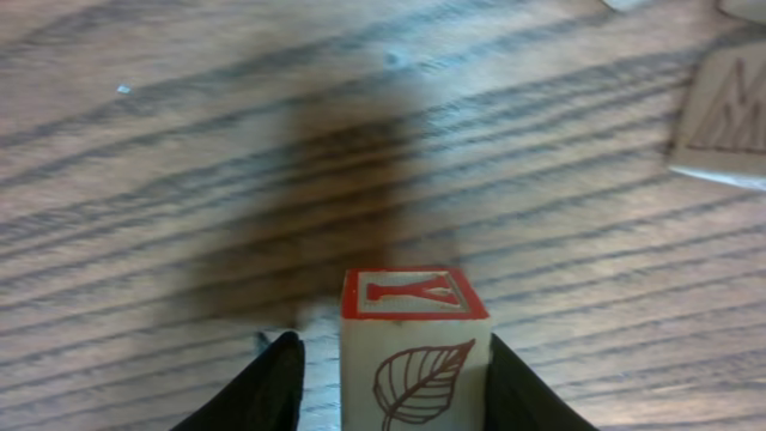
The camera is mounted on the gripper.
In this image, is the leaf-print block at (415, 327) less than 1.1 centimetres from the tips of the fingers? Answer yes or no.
No.
